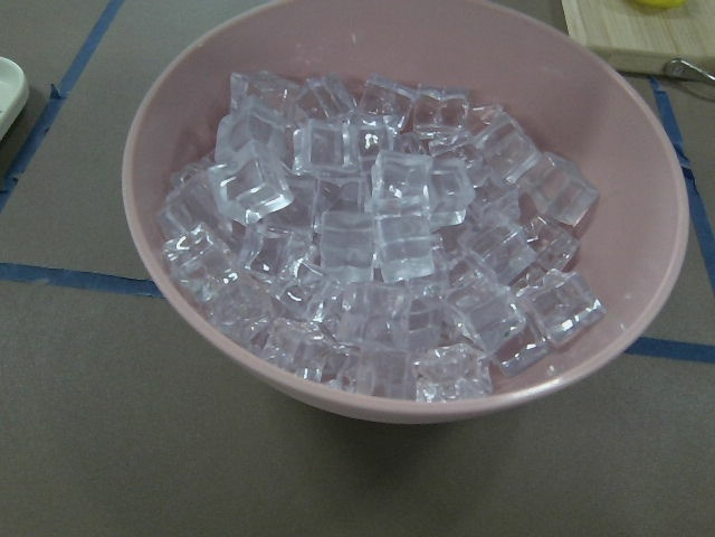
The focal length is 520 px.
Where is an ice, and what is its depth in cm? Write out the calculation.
Pixel: (249, 185)
Endpoints: (217, 200), (281, 166)
Size in pixels = √((281 - 217)² + (200 - 166)²) = 72 px
True size ≈ 3.0 cm
Depth = focal length · true size / size in pixels = 520 · 3.0 / 72 = 21.7 cm
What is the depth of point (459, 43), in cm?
25.5
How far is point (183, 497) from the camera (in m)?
0.214
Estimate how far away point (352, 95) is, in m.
0.258
